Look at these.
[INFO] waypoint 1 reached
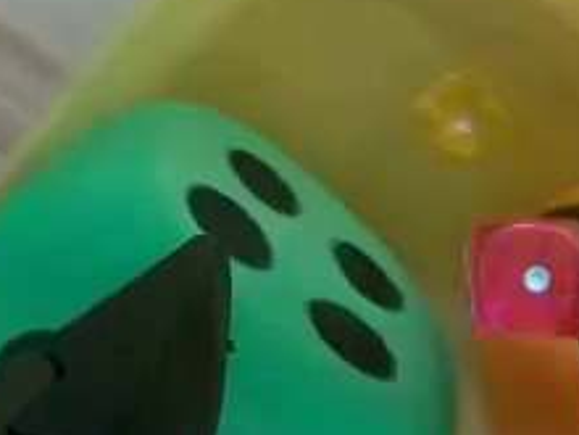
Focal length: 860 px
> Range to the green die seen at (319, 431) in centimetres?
11.9
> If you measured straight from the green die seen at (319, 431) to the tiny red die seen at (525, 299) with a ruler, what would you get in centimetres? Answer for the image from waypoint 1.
3.5
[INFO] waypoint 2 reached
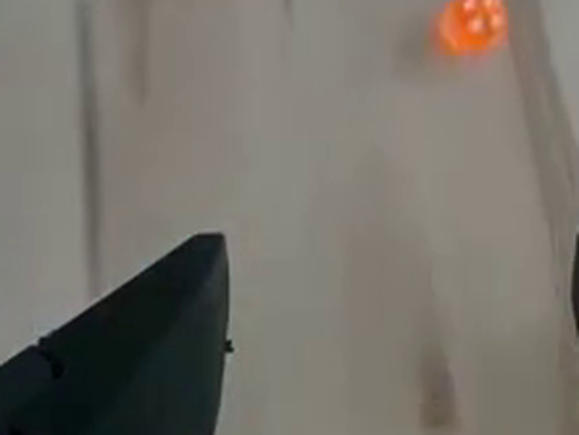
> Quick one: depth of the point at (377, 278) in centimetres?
22.4
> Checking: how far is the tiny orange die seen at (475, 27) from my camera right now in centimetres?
23.9
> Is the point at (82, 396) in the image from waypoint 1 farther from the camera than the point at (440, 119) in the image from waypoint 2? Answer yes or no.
no
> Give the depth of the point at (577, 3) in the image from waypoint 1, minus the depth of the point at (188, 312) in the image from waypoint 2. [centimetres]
8.3
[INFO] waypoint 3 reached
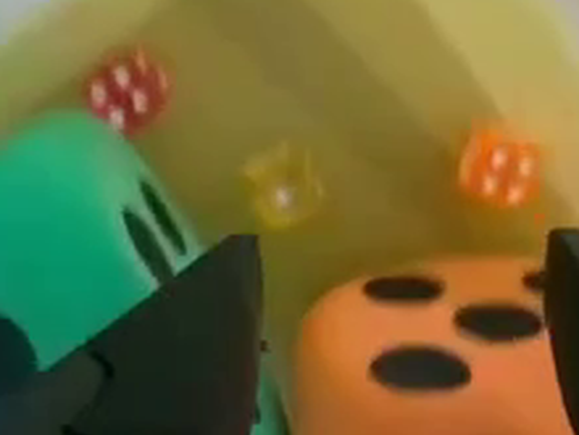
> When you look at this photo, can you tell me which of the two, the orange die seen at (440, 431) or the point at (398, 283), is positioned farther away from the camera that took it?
point at (398, 283)
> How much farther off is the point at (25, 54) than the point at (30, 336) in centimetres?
6.8
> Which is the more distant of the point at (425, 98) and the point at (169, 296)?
point at (425, 98)
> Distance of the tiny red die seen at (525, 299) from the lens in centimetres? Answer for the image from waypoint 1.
10.2
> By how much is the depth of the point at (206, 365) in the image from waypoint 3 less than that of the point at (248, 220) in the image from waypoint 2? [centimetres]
14.5
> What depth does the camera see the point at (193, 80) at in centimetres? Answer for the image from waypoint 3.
18.7
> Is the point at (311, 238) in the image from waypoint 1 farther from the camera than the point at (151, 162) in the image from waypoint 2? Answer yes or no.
no
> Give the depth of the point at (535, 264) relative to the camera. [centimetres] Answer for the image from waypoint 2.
23.2
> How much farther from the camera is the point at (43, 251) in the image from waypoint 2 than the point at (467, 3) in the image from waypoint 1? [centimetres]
4.2
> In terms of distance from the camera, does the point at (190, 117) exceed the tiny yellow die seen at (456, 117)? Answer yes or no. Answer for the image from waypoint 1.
no
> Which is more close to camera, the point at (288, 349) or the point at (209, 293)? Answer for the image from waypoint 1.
point at (209, 293)
